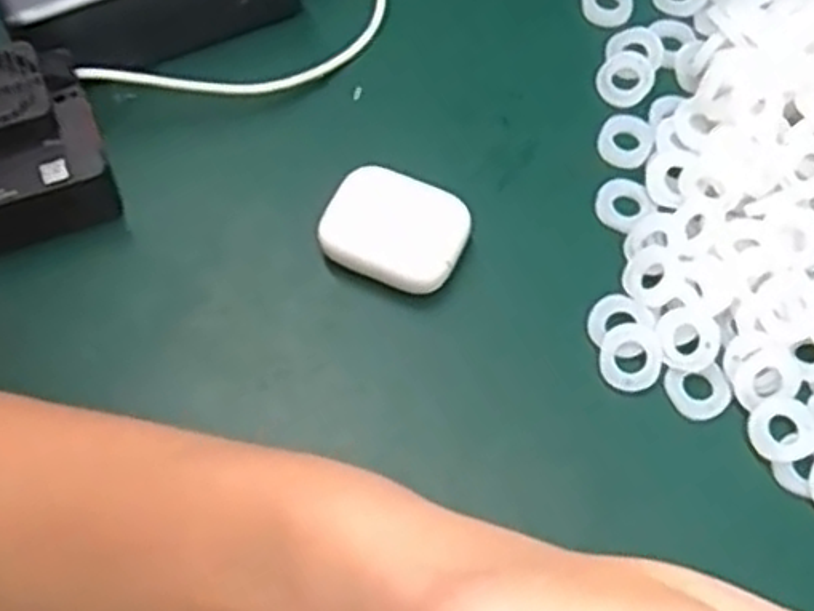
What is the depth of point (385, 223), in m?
0.41
